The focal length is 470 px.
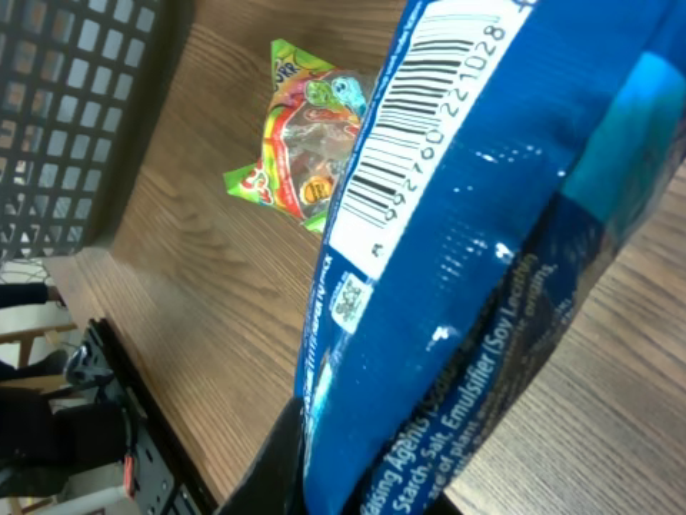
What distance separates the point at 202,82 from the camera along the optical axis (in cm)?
47.3

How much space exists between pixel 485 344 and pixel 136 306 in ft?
1.786

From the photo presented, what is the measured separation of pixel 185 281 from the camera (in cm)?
47.4

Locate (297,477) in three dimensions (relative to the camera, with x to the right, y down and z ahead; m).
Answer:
(-0.006, 0.031, 0.066)

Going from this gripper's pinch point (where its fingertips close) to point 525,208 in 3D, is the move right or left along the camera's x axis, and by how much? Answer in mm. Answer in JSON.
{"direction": "right", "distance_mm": 22}

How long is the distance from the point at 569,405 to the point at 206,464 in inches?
13.28

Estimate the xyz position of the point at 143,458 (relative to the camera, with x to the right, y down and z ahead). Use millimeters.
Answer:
(-198, 200, 457)

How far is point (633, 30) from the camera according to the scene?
0.053 metres

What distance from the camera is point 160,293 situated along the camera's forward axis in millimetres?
503

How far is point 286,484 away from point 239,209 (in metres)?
0.381

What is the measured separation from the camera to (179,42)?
1.614 ft

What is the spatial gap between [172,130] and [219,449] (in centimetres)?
33.4

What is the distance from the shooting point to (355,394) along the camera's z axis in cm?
6.5

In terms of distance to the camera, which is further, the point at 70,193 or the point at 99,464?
the point at 70,193

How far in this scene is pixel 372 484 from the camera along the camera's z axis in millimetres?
64

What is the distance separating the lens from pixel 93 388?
18.88 inches

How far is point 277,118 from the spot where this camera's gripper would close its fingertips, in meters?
0.251

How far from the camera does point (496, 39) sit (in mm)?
61

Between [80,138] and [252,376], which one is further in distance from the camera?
[80,138]

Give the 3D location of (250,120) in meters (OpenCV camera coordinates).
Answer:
(-0.084, -0.125, 0.422)

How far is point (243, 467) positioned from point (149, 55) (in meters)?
0.413

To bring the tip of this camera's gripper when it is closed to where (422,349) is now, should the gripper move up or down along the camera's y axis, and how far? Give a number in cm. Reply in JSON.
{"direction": "up", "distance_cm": 2.3}

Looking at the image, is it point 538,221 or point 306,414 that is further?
point 306,414

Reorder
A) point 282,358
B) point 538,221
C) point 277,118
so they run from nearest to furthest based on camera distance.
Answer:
point 538,221
point 277,118
point 282,358

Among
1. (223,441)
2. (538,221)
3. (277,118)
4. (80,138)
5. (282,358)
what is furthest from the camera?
(80,138)

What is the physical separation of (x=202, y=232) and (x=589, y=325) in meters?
0.352

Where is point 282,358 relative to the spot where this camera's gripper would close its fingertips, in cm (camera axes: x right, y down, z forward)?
(-4.9, 4.9, 28.7)
